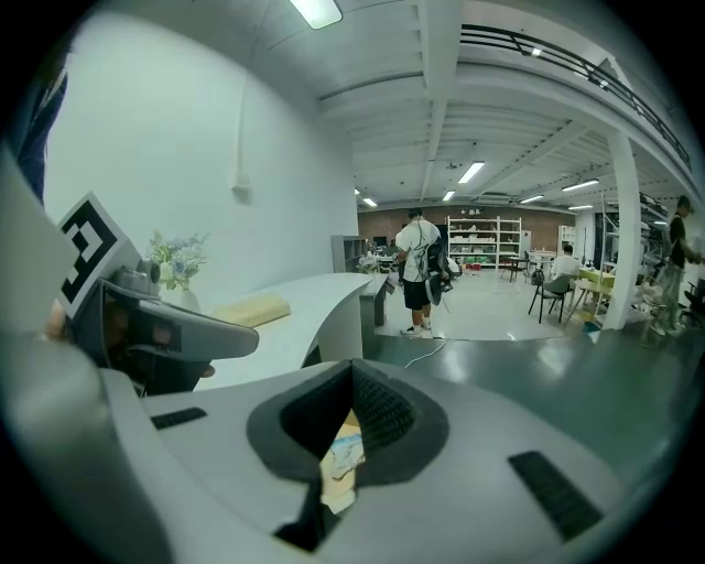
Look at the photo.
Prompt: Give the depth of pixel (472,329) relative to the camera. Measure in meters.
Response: around 1.840 m

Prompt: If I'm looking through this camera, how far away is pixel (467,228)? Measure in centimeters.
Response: around 453.1 cm

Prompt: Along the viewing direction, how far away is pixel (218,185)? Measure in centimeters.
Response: around 58.3 cm

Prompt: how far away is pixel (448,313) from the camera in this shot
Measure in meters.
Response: around 2.357 m

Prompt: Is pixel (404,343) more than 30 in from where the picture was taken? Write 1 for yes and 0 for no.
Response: 1

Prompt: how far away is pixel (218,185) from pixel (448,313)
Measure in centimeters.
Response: around 292.7 cm

